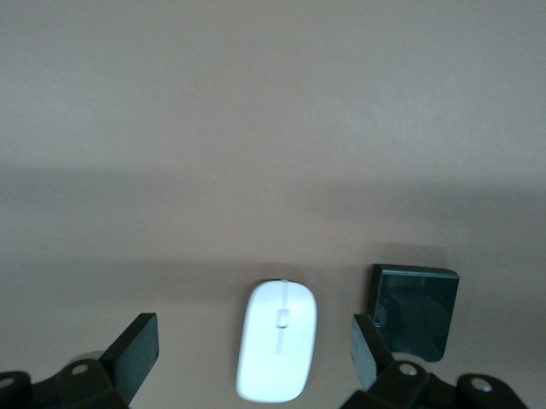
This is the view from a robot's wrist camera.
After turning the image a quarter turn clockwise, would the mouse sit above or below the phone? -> Above
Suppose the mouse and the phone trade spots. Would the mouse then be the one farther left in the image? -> No
